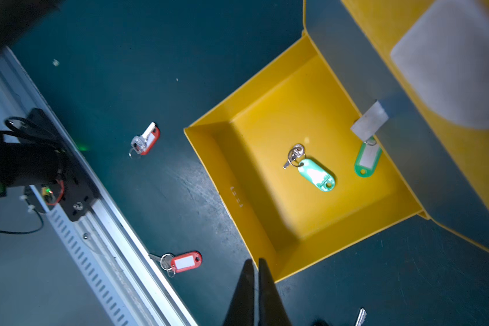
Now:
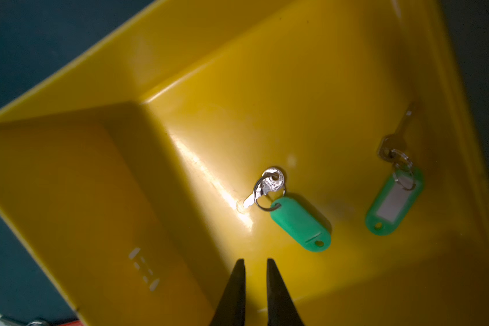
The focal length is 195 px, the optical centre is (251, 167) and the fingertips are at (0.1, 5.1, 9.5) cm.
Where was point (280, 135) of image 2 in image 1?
[299, 127]
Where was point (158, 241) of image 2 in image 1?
[239, 189]
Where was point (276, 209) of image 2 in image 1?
[301, 166]
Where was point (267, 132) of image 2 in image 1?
[292, 127]
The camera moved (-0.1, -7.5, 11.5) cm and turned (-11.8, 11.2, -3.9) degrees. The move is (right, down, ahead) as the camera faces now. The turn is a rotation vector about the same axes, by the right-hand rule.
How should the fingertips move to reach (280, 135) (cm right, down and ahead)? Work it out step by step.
Same point in image 1: (299, 127)
Lens distortion: small, but non-square pixels can throw off triangulation
Estimated depth ≈ 12.8 cm
Right of the camera = (x - centre x) × depth / focal length = (280 - 251) × 12.8 / 195 = 1.9 cm
Down from the camera = (y - centre y) × depth / focal length = (135 - 167) × 12.8 / 195 = -2.1 cm
From the fingertips = (right, down, depth) - fingertips = (1.9, -2.1, 12.8) - (0.1, 5.1, 9.5) = (1.8, -7.2, 3.3) cm
Is that point where the fingertips would close? no
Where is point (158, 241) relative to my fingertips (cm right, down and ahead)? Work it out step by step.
Same point in image 1: (239, 189)
Lens distortion: small
Corrected for the turn = (239, 189) rotated by (11.8, -11.2, 3.9) degrees = (200, 146)
Parallax in y = 146 - 241 = -95 px
Pixels from centre = 146 - 167 = -21 px
Depth = (focal length × move down - pixels from centre × move ahead) / parallax = (195 × (-7.5) - (-21) × 11.5) / (-95) = (-1462.5 - (-241.5)) / (-95) = -1221 / (-95) = 12.9 cm
Right of the camera ≈ -6.1 cm
Down from the camera ≈ 4.5 cm
From the fingertips = (right, down, depth) - fingertips = (-6.1, 4.5, 12.9) - (0.1, 5.1, 9.5) = (-6.2, -0.6, 3.4) cm
Is that point where the fingertips would close? no
